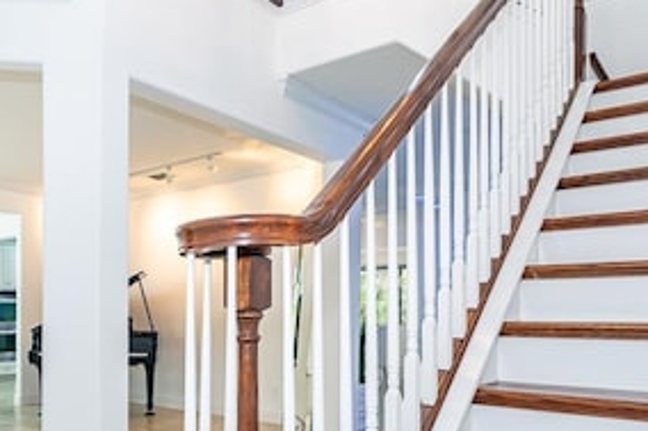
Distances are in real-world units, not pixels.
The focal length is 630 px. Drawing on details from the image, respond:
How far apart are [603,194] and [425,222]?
43.9 inches

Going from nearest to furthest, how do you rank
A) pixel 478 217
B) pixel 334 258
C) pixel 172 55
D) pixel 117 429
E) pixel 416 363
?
pixel 416 363, pixel 478 217, pixel 117 429, pixel 172 55, pixel 334 258

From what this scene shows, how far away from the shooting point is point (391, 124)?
1.56 m

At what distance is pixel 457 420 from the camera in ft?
5.47

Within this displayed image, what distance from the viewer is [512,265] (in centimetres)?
223

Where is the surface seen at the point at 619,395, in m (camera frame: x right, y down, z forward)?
(0.74, 0.48, 1.75)

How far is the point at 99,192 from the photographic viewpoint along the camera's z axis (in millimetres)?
2756

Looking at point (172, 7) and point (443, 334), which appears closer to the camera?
point (443, 334)

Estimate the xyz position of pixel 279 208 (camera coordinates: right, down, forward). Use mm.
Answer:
(-467, -43, 6168)

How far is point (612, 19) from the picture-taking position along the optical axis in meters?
4.68

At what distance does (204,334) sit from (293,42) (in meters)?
3.20

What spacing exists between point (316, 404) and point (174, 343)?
19.6ft

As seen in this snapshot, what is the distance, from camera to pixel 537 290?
2.18 m

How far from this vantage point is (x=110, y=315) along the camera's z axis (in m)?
2.73

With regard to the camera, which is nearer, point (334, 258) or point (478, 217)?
point (478, 217)

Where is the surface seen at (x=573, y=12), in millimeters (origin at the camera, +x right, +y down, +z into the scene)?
(1191, -974, 3668)

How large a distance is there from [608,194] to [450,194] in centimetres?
90

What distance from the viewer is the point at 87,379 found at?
2.61 metres

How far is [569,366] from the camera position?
1923 mm

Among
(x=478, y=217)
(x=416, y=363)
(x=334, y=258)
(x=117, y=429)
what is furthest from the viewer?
(x=334, y=258)

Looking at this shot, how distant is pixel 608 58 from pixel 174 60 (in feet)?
9.40

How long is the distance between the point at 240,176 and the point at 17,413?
3426mm

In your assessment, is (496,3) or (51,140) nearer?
(496,3)
